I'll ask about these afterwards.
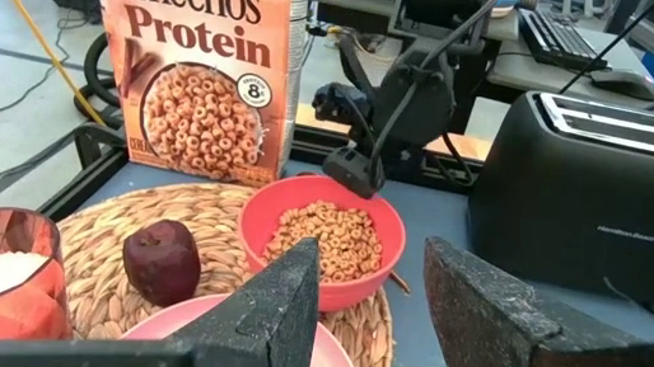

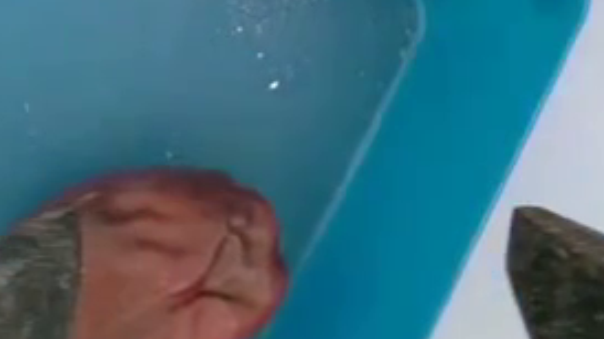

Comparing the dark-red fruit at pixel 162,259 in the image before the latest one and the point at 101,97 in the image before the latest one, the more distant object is the point at 101,97 in the image before the latest one.
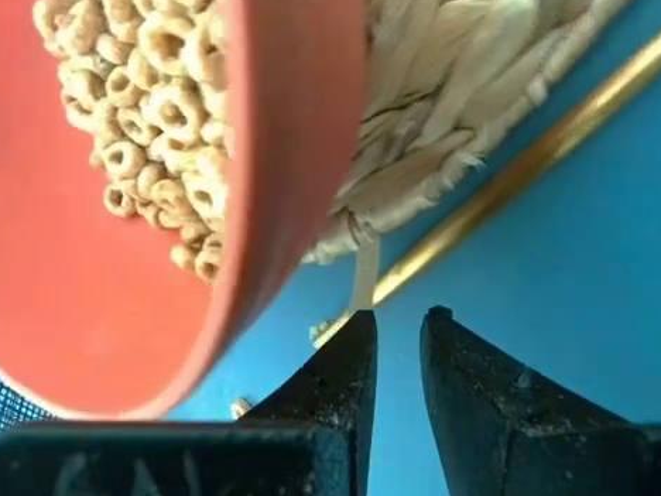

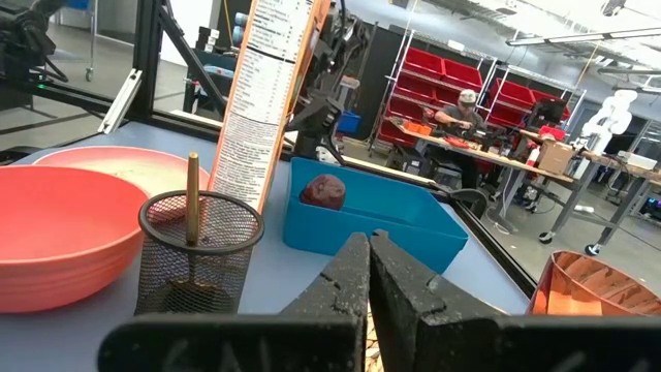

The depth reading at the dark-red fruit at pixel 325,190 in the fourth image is 0.52 m.
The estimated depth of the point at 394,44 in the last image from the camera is 4.57 m.
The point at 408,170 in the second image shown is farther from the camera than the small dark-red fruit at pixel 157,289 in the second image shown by 0.05 m.
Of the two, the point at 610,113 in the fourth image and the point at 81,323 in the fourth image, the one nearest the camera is the point at 81,323 in the fourth image.
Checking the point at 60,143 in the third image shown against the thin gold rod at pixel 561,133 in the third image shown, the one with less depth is the thin gold rod at pixel 561,133 in the third image shown.
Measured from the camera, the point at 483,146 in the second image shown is 0.20 m away.
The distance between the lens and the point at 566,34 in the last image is 4.46 m.
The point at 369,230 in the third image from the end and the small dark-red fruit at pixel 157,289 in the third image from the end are 0.08 m apart.
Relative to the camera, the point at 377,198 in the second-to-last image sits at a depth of 0.12 m.
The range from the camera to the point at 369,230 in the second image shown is 0.22 m.
